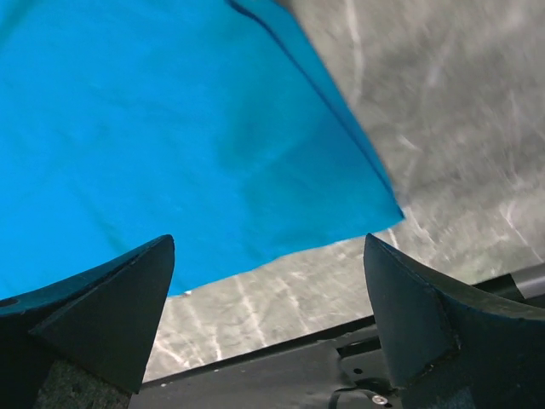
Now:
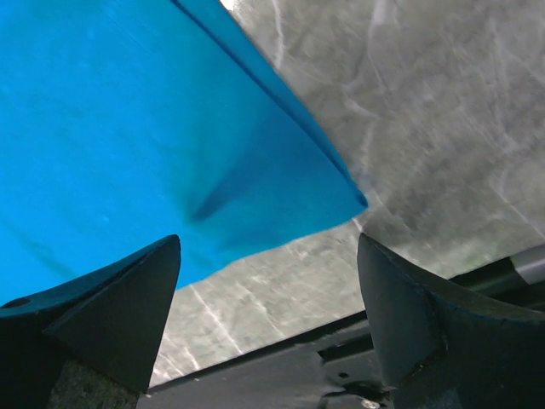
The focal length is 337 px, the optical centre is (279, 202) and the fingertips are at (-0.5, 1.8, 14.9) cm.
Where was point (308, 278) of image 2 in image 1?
[341, 277]
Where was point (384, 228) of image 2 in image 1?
[413, 239]
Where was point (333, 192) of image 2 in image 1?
[376, 204]
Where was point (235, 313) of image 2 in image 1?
[269, 306]
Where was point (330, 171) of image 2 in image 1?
[377, 186]
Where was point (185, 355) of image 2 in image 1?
[211, 344]
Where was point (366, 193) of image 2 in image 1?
[403, 209]
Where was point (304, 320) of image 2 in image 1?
[330, 317]
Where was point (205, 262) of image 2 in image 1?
[256, 254]
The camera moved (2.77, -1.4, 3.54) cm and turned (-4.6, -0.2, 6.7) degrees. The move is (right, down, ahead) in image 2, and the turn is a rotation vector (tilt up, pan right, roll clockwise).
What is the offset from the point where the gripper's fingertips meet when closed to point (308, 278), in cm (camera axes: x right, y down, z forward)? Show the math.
Match in image 1: (341, 277)
Lens distortion: small
With the camera's turn undone = (341, 277) rotated by (4.6, 0.2, -6.7) degrees = (348, 241)
Parallax in x = 348 - 308 = 40 px
Pixels from centre = 348 - 279 = 69 px
Depth = (focal length * move right - pixels from centre * move ahead) / parallax = (337 * 2.77 - 69 * 3.54) / 40 = (933.49 - 244.26) / 40 = 689.23 / 40 = 17.2 cm
Right of the camera = (x - centre x) * depth / focal length = (308 - 279) * 17.2 / 337 = 1.5 cm
Down from the camera = (y - centre y) * depth / focal length = (278 - 202) * 17.2 / 337 = 3.9 cm
From the fingertips = (right, down, depth) - fingertips = (1.5, 3.9, 17.2) - (-0.5, 1.8, 14.9) = (2.0, 2.1, 2.3) cm
If I closed now, would that point be between the fingertips? no
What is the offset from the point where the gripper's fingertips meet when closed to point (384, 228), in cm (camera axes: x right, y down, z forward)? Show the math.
Match in image 1: (413, 239)
Lens distortion: small
With the camera's turn undone = (413, 239) rotated by (4.6, 0.2, -6.7) degrees = (416, 196)
Parallax in x = 416 - 384 = 32 px
Pixels from centre = 416 - 279 = 137 px
Depth = (focal length * move right - pixels from centre * move ahead) / parallax = (337 * 2.77 - 137 * 3.54) / 32 = (933.49 - 484.98) / 32 = 448.51 / 32 = 14.0 cm
Right of the camera = (x - centre x) * depth / focal length = (384 - 279) * 14.0 / 337 = 4.4 cm
Down from the camera = (y - centre y) * depth / focal length = (228 - 202) * 14.0 / 337 = 1.1 cm
From the fingertips = (right, down, depth) - fingertips = (4.4, 1.1, 14.0) - (-0.5, 1.8, 14.9) = (4.9, -0.7, -0.9) cm
If I closed now, would that point be between the fingertips? maybe
